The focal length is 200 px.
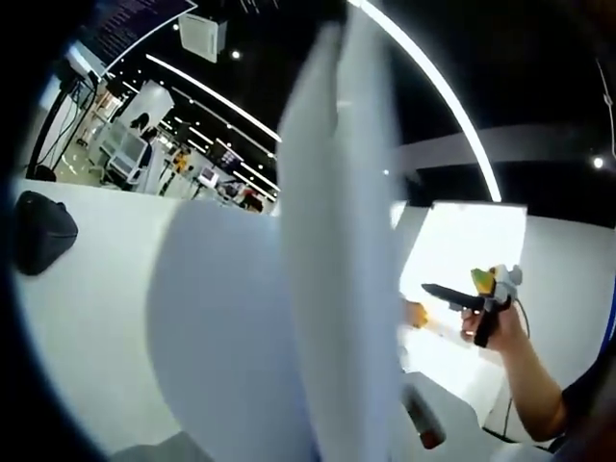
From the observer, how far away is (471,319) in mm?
278

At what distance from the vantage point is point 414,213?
355.2 centimetres

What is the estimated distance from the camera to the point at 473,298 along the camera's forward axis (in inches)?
11.33

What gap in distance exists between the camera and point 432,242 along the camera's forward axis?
2919mm

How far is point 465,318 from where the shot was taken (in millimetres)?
288

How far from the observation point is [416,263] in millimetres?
2970

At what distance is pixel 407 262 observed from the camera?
3112mm

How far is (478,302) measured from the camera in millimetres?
276
